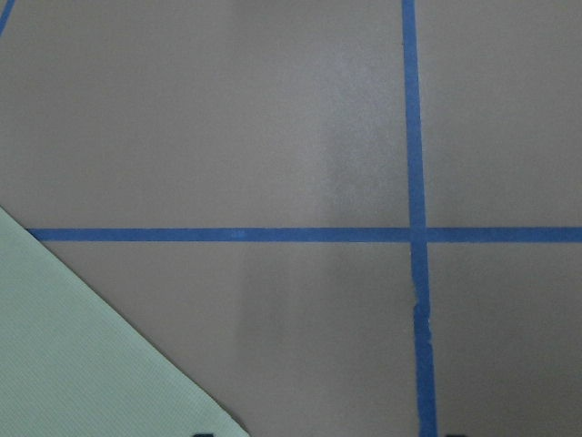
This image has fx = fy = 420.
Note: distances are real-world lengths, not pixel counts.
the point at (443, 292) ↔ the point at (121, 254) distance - 219 mm
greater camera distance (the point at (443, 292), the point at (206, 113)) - the point at (206, 113)
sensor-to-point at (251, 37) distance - 352 mm
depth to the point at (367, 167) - 290 mm
